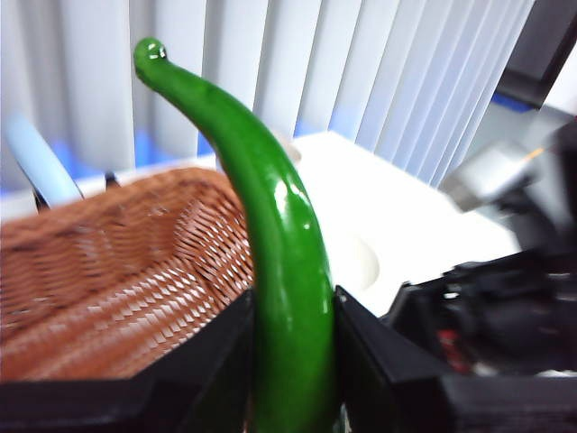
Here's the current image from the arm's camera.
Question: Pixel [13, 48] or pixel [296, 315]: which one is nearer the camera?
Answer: Pixel [296, 315].

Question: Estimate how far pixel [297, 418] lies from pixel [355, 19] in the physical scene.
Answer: 0.977 m.

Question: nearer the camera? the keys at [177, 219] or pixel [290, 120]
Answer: I don't see the keys anywhere in the frame.

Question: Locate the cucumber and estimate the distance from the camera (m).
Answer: [270, 244], 0.112 m

